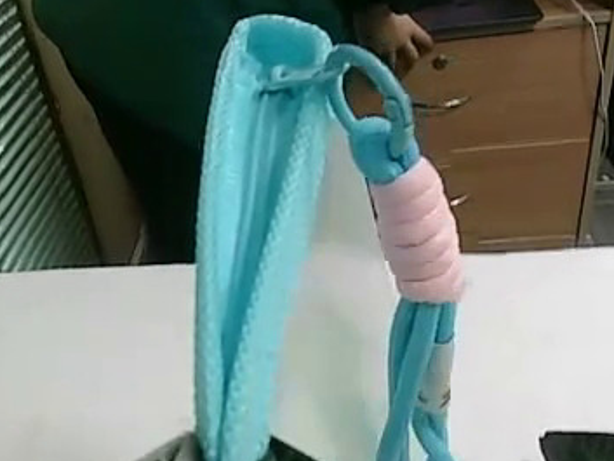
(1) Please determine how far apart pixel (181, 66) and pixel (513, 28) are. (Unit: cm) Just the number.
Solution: 60.7
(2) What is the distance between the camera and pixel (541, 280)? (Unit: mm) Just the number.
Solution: 531
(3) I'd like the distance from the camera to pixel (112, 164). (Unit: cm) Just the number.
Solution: 131.6
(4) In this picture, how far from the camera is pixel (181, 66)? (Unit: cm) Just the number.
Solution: 83.1
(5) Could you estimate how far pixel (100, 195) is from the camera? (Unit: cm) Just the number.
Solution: 126.8
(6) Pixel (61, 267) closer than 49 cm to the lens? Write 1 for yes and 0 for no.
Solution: 0
